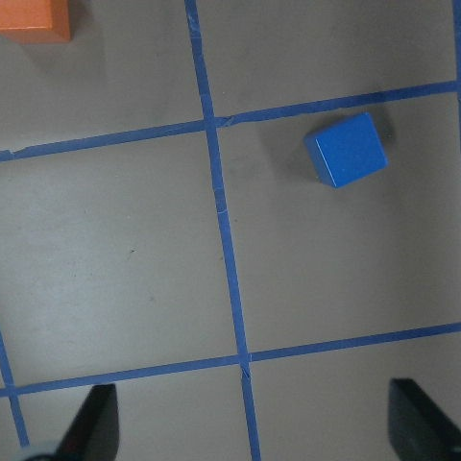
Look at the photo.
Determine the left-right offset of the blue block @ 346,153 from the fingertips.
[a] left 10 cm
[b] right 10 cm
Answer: [b]
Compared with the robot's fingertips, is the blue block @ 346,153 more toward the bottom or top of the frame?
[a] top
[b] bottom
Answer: [a]
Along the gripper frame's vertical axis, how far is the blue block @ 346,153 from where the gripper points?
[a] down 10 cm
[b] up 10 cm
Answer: [b]
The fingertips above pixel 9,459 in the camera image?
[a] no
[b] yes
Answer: [b]
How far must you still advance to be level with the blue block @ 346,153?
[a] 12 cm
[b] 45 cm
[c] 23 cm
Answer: [c]
